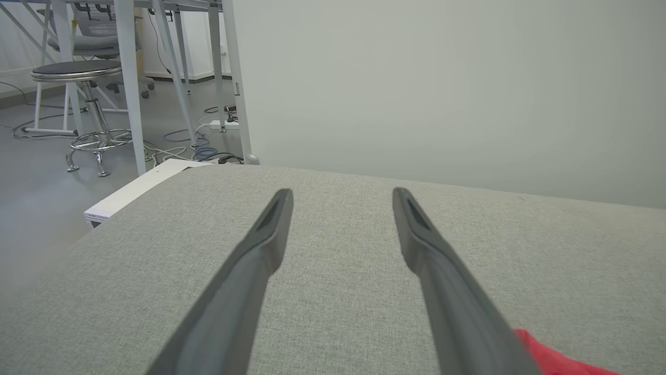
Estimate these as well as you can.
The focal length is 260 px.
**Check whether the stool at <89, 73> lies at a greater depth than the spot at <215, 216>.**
yes

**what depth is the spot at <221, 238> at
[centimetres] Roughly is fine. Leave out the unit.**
31

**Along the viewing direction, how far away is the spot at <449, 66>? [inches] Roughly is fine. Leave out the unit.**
21

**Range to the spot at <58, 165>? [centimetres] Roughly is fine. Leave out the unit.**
124

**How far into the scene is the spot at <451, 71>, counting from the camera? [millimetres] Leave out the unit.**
546

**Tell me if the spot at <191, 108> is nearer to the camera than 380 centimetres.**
yes

